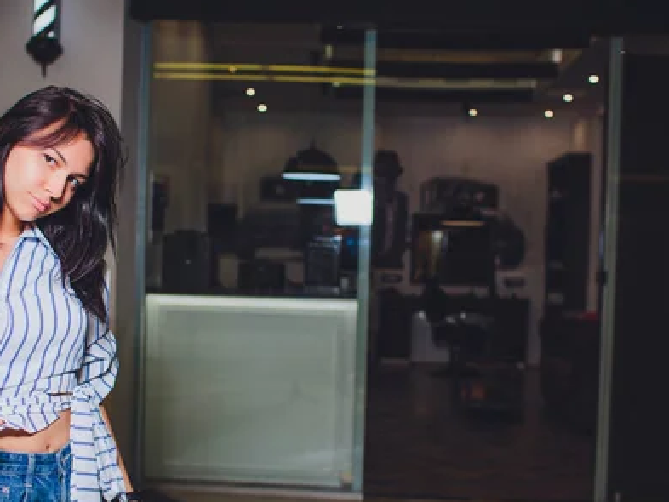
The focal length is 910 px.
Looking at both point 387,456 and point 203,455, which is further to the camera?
point 387,456

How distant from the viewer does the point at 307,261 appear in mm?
4643

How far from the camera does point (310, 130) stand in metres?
4.63

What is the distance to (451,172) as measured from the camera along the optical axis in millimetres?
10986

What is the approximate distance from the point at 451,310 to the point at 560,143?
2.37 metres

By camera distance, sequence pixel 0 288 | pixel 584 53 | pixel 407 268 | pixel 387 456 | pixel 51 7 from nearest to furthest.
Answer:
pixel 0 288
pixel 51 7
pixel 387 456
pixel 584 53
pixel 407 268

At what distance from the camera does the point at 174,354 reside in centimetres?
463

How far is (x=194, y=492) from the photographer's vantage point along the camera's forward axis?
455cm

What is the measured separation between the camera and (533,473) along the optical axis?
522 centimetres

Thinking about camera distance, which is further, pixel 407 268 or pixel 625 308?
pixel 407 268

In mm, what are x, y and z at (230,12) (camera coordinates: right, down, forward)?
(-498, -1139, 4384)

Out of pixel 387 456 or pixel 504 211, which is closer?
pixel 387 456

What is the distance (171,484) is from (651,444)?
2.41 m

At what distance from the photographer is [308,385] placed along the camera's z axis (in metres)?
4.66

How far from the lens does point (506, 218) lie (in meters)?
10.9

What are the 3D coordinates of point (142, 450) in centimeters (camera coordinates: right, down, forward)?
(-98, 101, 459)

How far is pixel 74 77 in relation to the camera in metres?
4.30

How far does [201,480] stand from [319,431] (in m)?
0.65

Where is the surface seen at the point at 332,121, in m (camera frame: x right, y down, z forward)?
(-0.01, -0.65, 4.63)

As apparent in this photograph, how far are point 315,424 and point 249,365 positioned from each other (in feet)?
1.49

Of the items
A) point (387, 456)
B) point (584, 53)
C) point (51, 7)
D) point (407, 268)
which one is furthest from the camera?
point (407, 268)

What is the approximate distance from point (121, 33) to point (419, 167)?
22.7 ft

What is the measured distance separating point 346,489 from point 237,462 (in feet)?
1.88
